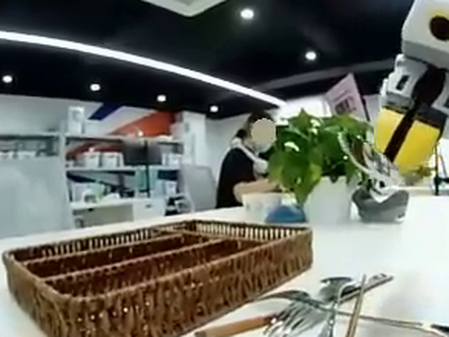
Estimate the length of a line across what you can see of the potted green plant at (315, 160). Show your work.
Physical size: about 26.8 cm
Edge pixels: (305, 213), (324, 117)
Size in pixels = sqrt((324 - 305)^2 + (213 - 117)^2) = 98 px
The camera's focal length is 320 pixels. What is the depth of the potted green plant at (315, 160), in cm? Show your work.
Depth = focal length * physical size / size in pixels = 320 * 26.8 / 98 = 87.5 cm
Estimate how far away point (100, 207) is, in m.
2.88
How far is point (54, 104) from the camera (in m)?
4.12
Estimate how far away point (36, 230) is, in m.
0.89
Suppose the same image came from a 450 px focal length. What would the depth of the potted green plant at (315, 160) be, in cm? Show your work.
Depth = focal length * physical size / size in pixels = 450 * 26.8 / 98 = 123.1 cm
